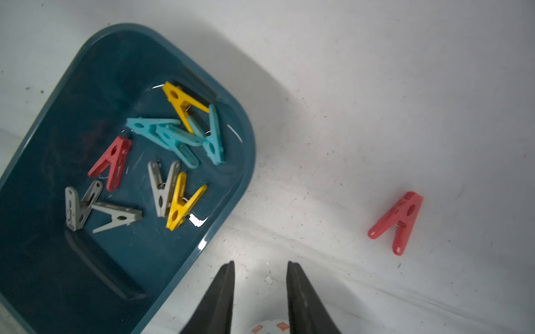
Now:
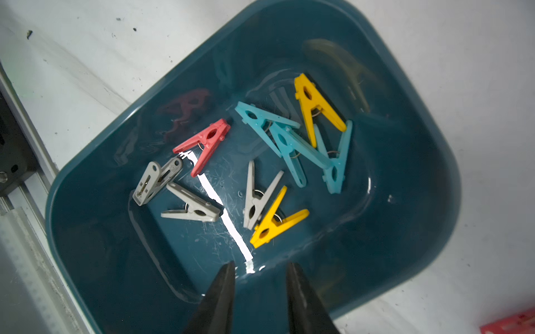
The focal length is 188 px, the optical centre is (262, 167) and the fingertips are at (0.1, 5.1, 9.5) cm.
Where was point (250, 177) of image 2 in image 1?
[151, 174]
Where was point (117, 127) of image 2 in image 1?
[14, 163]
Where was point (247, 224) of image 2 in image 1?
[160, 213]
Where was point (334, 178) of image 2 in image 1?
[213, 152]
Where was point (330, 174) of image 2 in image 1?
[209, 149]
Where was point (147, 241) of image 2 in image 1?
[92, 262]
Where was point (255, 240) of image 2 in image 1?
[170, 224]
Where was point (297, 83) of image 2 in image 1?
[165, 90]
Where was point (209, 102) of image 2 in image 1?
[106, 126]
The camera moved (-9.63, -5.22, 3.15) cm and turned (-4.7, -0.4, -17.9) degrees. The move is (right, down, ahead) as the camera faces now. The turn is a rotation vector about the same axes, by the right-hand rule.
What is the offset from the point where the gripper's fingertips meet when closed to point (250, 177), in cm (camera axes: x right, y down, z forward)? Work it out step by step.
Match in image 1: (151, 174)
Lens distortion: small
With the camera's turn undone = (151, 174) rotated by (4.7, 0.4, 17.9) degrees = (158, 124)
Parallax in x = 158 - 250 = -92 px
Pixels from centre = 158 - 262 = -104 px
Depth = (focal length × move right - pixels from centre × move ahead) / parallax = (188 × (-9.63) - (-104) × 3.15) / (-92) = (-1810.44 - (-327.6)) / (-92) = -1482.84 / (-92) = 16.1 cm
Right of the camera = (x - centre x) × depth / focal length = (250 - 262) × 16.1 / 188 = -1.0 cm
Down from the camera = (y - centre y) × depth / focal length = (177 - 167) × 16.1 / 188 = 0.9 cm
From the fingertips = (right, down, depth) - fingertips = (-1.0, 0.9, 16.1) - (0.1, 5.1, 9.5) = (-1.1, -4.2, 6.6) cm
Between the fingers? no
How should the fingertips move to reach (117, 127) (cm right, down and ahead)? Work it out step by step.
Match in image 1: (14, 163)
Lens distortion: small
With the camera's turn undone = (14, 163) rotated by (4.7, 0.4, 17.9) degrees = (28, 71)
Parallax in x = 28 - 117 = -89 px
Pixels from centre = 28 - 262 = -234 px
Depth = (focal length × move right - pixels from centre × move ahead) / parallax = (188 × (-9.63) - (-234) × 3.15) / (-89) = (-1810.44 - (-737.1)) / (-89) = -1073.34 / (-89) = 12.1 cm
Right of the camera ≈ -9.4 cm
Down from the camera ≈ -2.4 cm
From the fingertips = (right, down, depth) - fingertips = (-9.4, -2.4, 12.1) - (0.1, 5.1, 9.5) = (-9.5, -7.5, 2.6) cm
Between the fingers? no
